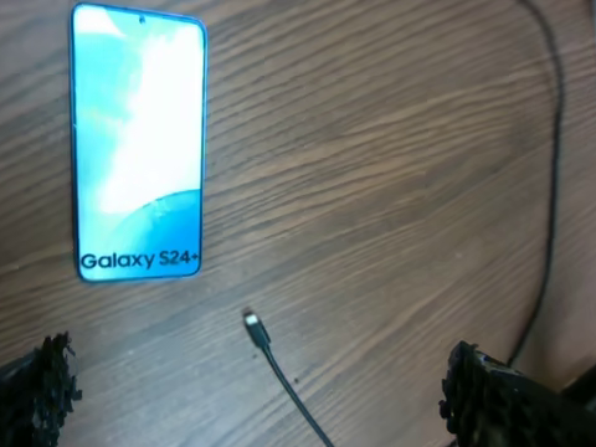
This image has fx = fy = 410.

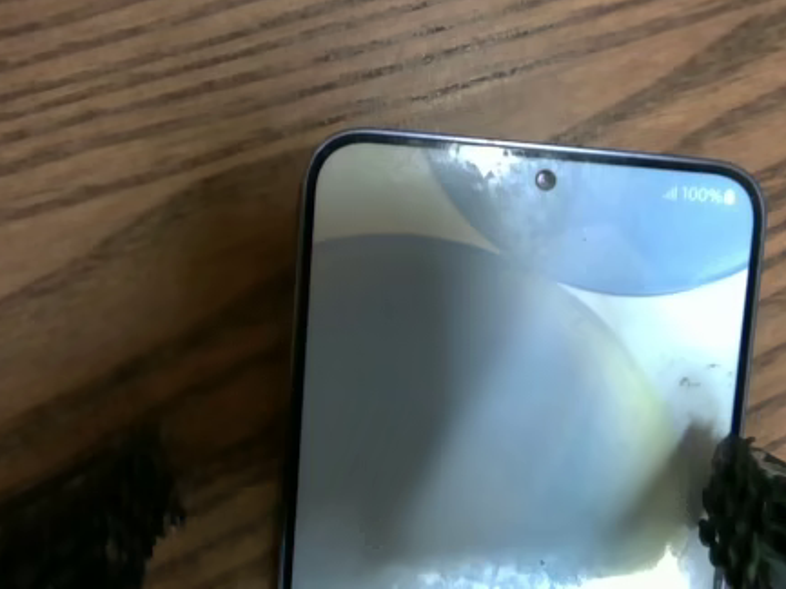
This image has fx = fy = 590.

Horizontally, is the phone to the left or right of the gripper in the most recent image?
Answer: right
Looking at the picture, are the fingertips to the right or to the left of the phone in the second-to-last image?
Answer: right
